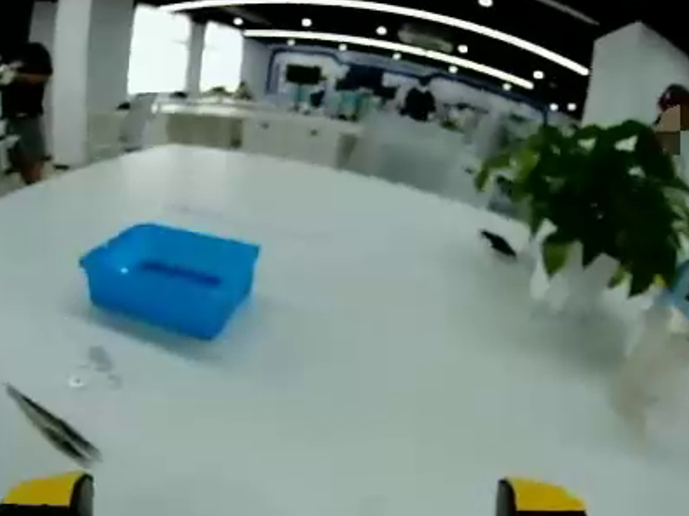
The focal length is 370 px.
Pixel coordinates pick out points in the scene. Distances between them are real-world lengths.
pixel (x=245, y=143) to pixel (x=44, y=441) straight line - 261.8 cm
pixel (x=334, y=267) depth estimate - 49.3 cm
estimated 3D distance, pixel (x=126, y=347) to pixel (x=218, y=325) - 8.9 cm
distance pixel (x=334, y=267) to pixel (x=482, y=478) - 32.4 cm
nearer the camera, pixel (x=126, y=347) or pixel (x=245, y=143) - pixel (x=126, y=347)
